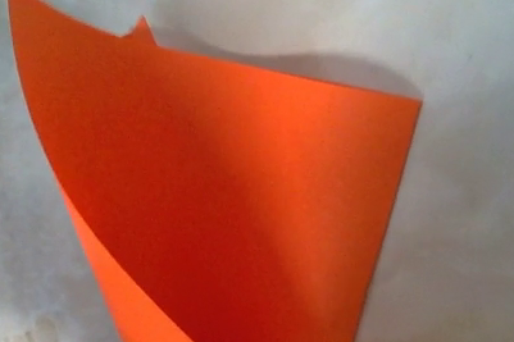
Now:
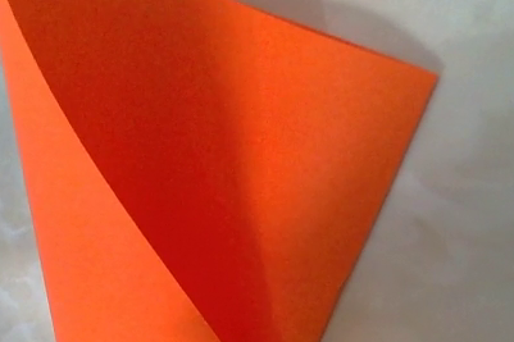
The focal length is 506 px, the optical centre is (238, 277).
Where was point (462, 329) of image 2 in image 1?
[392, 306]
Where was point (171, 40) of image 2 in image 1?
[177, 113]
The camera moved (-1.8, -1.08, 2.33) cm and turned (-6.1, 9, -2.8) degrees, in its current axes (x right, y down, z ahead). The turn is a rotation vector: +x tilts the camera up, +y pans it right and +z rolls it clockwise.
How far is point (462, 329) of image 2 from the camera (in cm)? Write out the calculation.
In image 1: (392, 306)
Lens distortion: small
Without the rotation = (392, 306) rotated by (6.1, -9, 2.8) degrees = (308, 257)
Shift in x = 308 - 462 = -154 px
Pixels from centre = 308 - 238 = 70 px
Depth = (focal length · move right - pixels from centre · move ahead) / shift = (506 · (-1.8) - 70 · 2.33) / (-154) = (-910.8 - 163.1) / (-154) = -1073.9 / (-154) = 7.0 cm
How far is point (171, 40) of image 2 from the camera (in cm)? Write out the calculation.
In image 1: (177, 113)
Lens distortion: small
Without the rotation = (177, 113) rotated by (6.1, -9, 2.8) degrees = (100, 40)
Shift in x = 100 - 171 = -71 px
Pixels from centre = 100 - 238 = -138 px
Depth = (focal length · move right - pixels from centre · move ahead) / shift = (506 · (-1.8) - (-138) · 2.33) / (-71) = (-910.8 - (-321.54)) / (-71) = -589.26 / (-71) = 8.3 cm
